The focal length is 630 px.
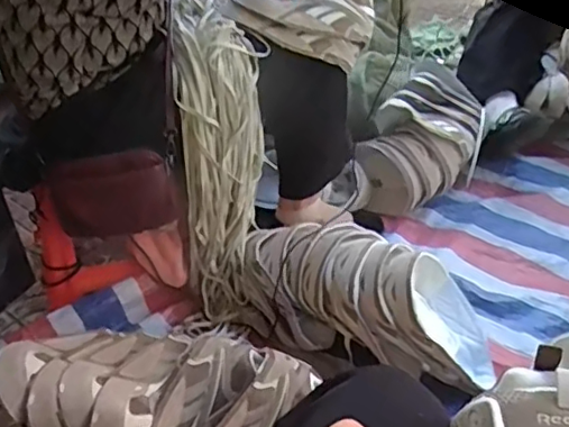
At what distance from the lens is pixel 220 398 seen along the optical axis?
846mm

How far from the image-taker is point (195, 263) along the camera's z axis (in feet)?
3.764

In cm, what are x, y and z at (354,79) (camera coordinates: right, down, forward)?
(16.0, -30.9, 146.2)

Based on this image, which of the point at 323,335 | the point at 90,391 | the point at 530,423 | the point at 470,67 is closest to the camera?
the point at 530,423

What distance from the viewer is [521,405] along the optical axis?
391 mm

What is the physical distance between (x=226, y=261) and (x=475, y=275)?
1.604ft

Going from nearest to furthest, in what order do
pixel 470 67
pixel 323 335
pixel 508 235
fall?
1. pixel 323 335
2. pixel 508 235
3. pixel 470 67

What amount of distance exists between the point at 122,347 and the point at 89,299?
29.0cm

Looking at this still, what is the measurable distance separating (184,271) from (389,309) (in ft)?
1.319

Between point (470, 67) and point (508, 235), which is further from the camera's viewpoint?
point (470, 67)

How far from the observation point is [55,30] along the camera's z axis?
0.878m

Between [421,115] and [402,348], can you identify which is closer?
[402,348]

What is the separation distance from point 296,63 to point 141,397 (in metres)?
0.600

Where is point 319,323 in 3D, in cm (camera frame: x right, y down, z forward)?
(5.9, 18.6, 107.7)

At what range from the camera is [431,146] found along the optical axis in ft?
4.533

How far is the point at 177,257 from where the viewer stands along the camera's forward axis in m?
1.157

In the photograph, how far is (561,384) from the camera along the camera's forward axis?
0.396m

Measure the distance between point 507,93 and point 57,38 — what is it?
1.168m

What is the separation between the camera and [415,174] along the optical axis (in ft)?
4.565

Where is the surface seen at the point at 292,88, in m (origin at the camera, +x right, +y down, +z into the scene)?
(0.014, -0.220, 1.109)

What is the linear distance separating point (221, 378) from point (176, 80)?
0.456 metres

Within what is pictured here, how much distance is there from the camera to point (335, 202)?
145.2 centimetres

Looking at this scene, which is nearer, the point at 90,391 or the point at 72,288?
the point at 90,391
